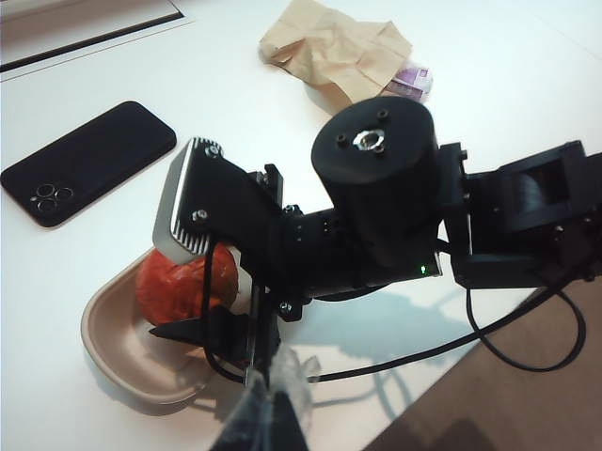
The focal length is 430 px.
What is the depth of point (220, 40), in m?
0.584
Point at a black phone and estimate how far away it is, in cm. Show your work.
Pixel: (78, 168)
Edge pixels: (20, 204), (156, 117)
Span in the image = √((156 - 20)² + (204 - 117)²) = 161 px
True span ≈ 16.3 cm
Depth = focal length × true span / span in the image = 430 × 16.3 / 161 = 43.5 cm
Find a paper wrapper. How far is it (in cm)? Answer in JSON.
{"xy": [314, 41], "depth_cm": 56.9}
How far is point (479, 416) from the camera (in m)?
1.084
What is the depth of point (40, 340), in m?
0.355
